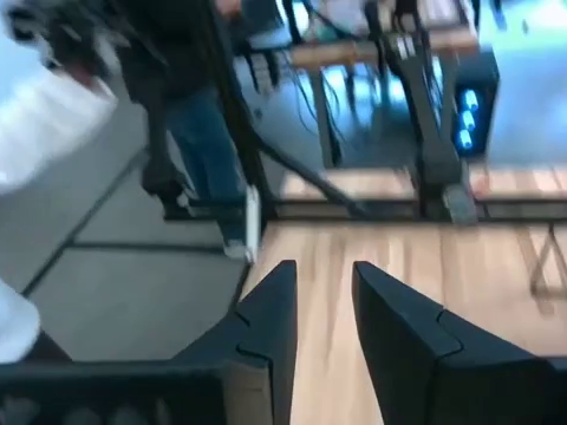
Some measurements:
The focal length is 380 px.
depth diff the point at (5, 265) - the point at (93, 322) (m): 0.51
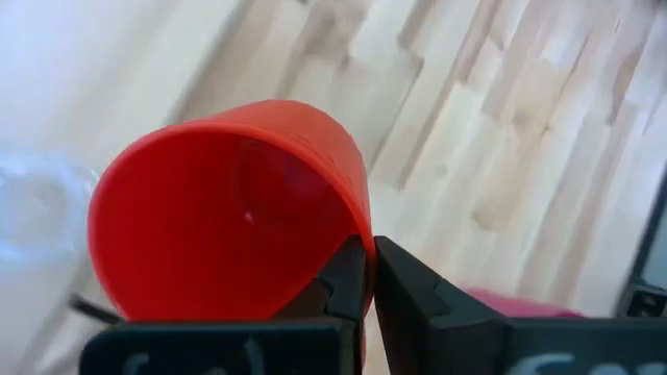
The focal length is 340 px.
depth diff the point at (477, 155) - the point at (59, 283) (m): 0.09
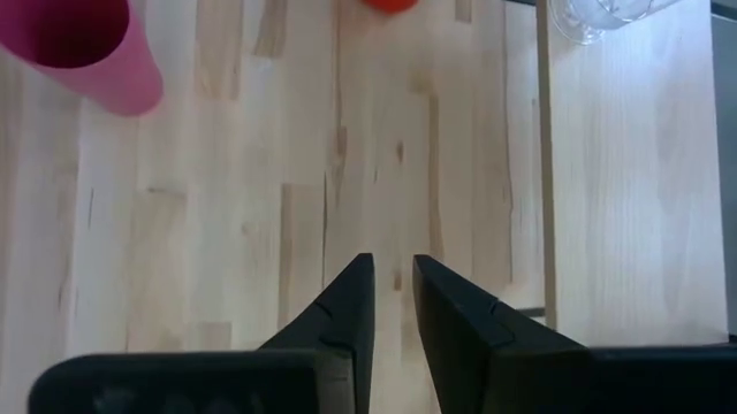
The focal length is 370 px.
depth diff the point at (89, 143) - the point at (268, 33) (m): -0.05
